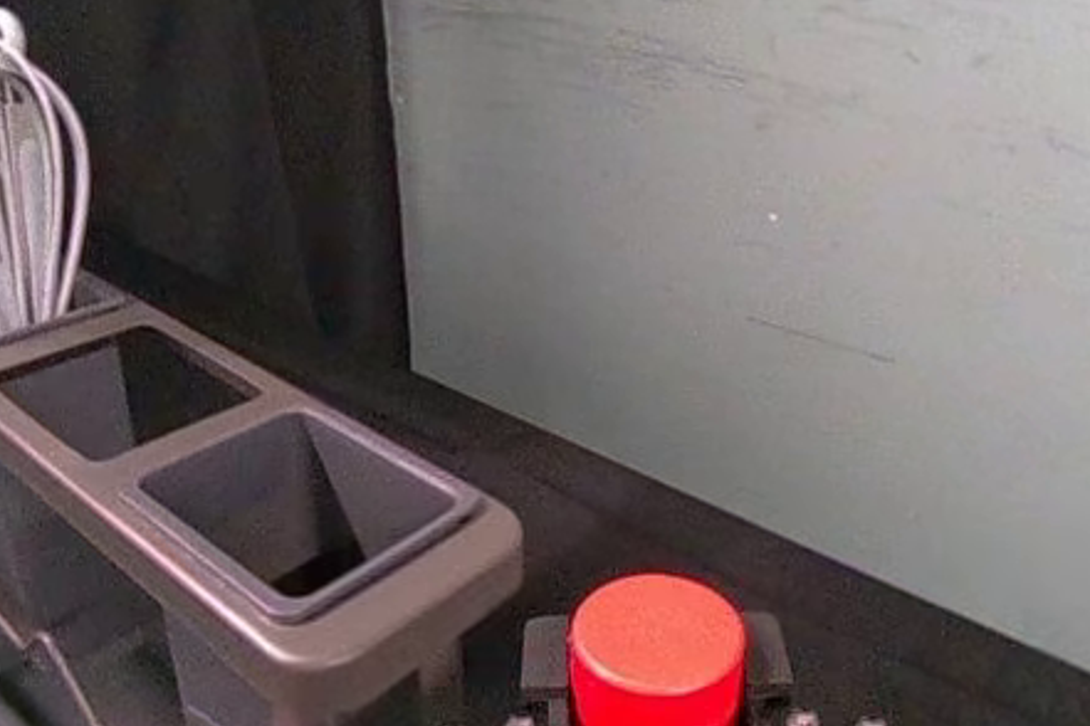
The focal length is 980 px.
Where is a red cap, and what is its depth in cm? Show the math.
Location: (653, 638)
Edge pixels: (572, 684), (742, 684)
Size in pixels = 742 - 572 = 170 px
True size ≈ 2.4 cm
Depth = focal length × true size / size in pixels = 980 × 2.4 / 170 = 13.8 cm
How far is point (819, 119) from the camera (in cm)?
70.4
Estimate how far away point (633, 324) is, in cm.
87.1
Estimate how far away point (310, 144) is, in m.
0.944
